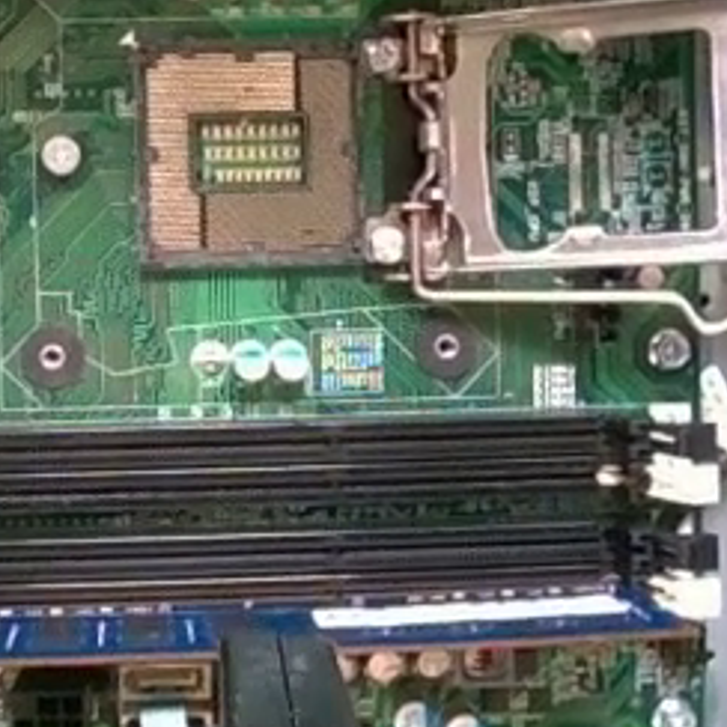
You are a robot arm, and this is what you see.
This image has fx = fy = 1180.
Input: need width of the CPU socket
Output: To grasp the CPU socket, the gripper must open about 40 millimetres.
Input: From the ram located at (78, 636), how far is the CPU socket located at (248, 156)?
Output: The actual distance between the ram and the CPU socket is close to 92 millimetres.
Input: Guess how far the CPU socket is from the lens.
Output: From where the picture was taken, the CPU socket is about 222 millimetres away.
